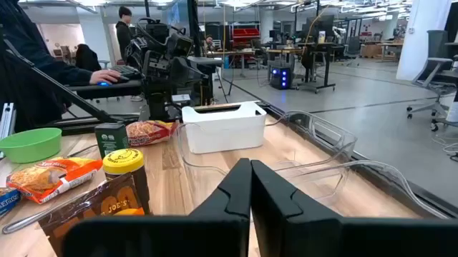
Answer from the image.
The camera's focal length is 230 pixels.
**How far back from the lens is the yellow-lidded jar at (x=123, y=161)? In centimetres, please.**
29 centimeters

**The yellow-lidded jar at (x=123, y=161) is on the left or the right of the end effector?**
Left

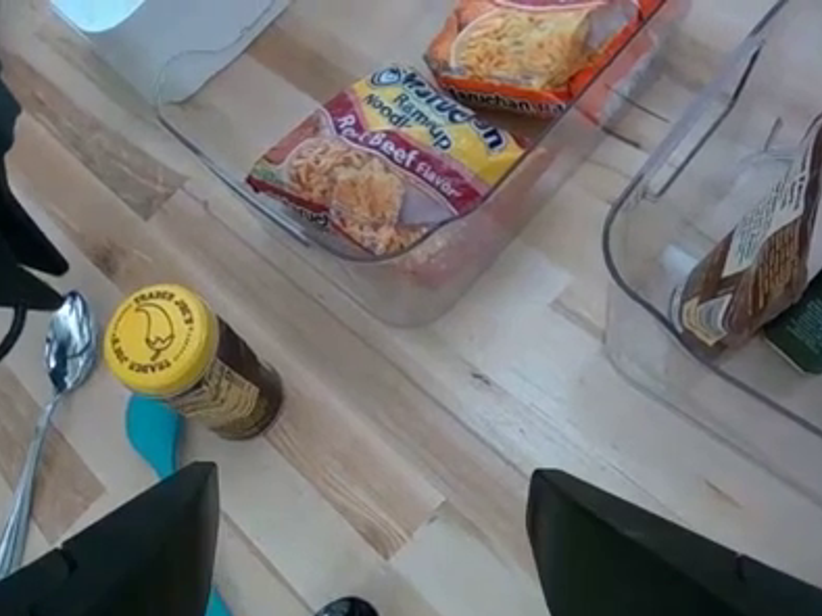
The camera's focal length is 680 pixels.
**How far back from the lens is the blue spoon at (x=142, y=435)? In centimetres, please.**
39 centimeters

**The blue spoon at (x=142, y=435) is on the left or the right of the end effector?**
Left

